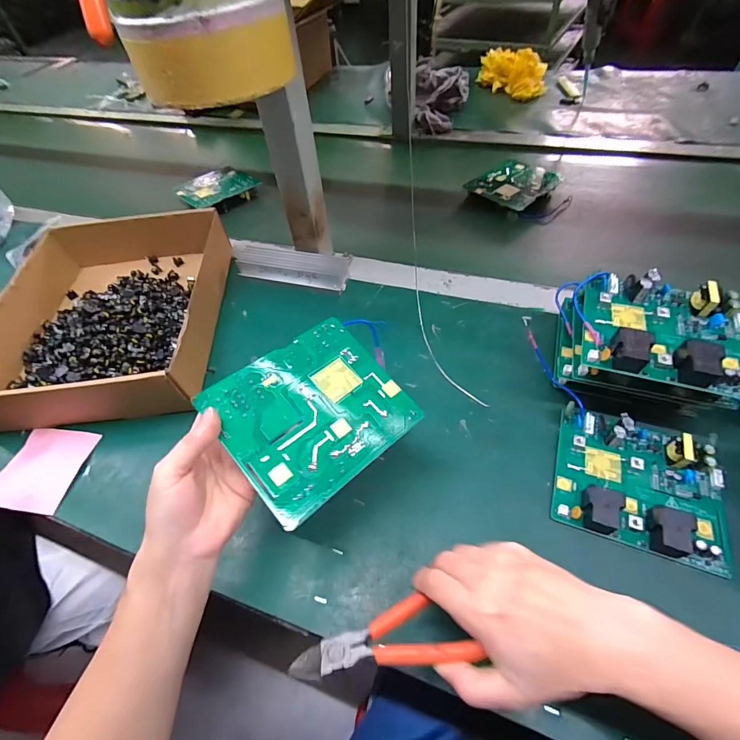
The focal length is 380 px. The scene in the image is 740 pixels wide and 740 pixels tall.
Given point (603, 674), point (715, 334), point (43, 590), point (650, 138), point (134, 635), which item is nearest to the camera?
point (603, 674)

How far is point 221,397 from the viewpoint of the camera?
0.271 meters

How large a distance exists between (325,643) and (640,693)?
0.571 ft

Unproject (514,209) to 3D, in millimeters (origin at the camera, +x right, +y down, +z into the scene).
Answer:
(221, -246, 581)

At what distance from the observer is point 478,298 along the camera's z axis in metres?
0.489

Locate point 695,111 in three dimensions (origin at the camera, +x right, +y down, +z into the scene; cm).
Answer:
(64.3, -51.0, 74.9)

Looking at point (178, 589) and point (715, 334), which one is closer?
point (178, 589)

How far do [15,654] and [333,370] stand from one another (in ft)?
1.934

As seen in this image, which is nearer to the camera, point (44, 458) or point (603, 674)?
point (603, 674)

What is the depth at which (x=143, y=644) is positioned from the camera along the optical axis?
24.0cm

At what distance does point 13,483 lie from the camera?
1.209 ft

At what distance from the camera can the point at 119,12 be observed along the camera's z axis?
252mm

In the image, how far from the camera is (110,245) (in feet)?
1.968

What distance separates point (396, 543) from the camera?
0.322 metres

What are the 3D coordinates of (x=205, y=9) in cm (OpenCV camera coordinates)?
(-10.7, -23.5, 24.7)

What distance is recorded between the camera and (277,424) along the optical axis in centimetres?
27.1

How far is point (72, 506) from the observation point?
1.209ft

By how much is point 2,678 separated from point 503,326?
2.543ft

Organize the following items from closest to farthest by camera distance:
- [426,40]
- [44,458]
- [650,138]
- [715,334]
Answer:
[715,334] → [44,458] → [650,138] → [426,40]

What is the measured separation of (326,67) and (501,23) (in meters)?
0.632

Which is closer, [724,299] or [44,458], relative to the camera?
[724,299]

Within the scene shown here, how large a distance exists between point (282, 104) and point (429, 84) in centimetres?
57.4

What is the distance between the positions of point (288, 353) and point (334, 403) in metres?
0.055
